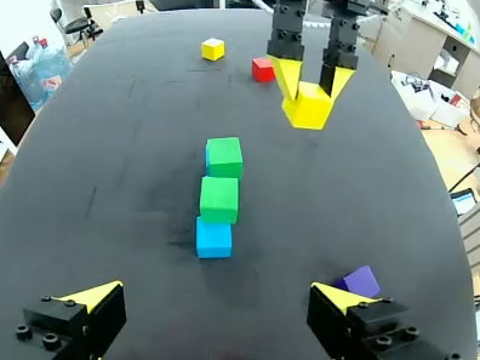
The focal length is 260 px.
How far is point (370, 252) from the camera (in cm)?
23.3
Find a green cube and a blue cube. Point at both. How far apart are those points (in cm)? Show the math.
Green cube: pixel (218, 203), depth ≈ 20.3 cm
Blue cube: pixel (212, 235), depth ≈ 21.8 cm
Gap in the image plane ≈ 2.9 cm
Depth gap = 21.8 − 20.3 = 1.5 cm
Distance = √(gap in the image plane² + depth gap²) = √(2.9² + 1.5²) = 3.3 cm
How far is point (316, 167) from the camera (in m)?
0.291
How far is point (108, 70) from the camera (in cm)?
42.7
